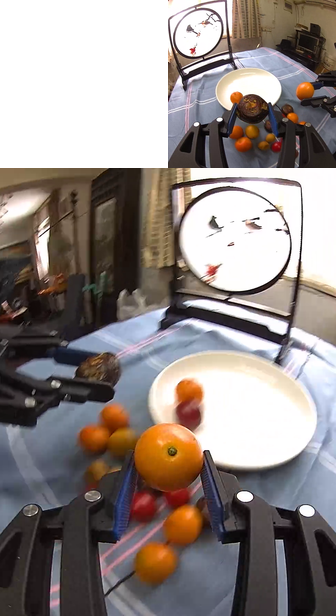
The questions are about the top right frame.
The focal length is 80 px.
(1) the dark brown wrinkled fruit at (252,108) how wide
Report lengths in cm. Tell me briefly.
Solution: In reality, the dark brown wrinkled fruit at (252,108) is 4.2 centimetres wide.
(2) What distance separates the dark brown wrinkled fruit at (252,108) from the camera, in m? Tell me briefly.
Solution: The z-distance from the camera to the dark brown wrinkled fruit at (252,108) is 0.099 metres.
